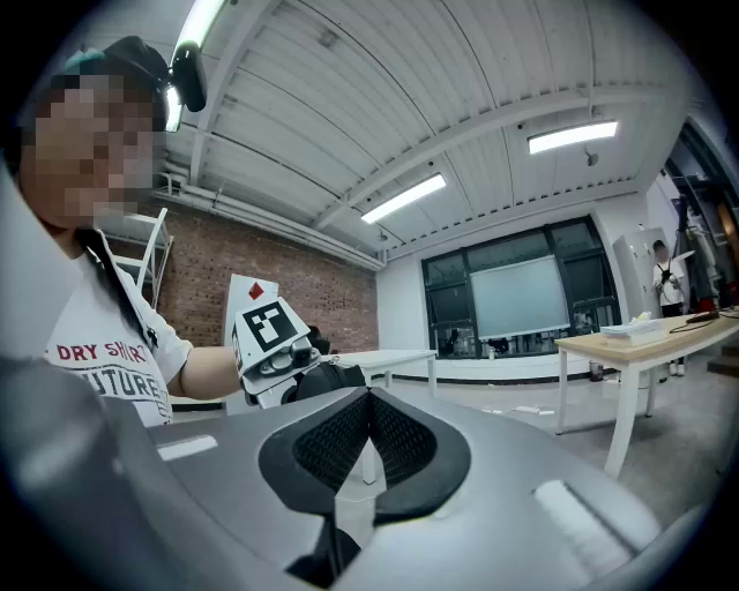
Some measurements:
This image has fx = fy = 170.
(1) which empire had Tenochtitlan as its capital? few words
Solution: the Aztec Empire
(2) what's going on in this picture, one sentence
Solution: A fisheye view past black gripper jaws shows a person in a white printed T-shirt with a marker-tagged device at their hand, in a room with a brick wall and tables.
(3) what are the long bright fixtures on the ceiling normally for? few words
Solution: lighting the room
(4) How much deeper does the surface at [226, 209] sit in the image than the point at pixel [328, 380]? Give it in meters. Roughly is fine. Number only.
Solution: 1.6
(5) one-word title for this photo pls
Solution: Workshop
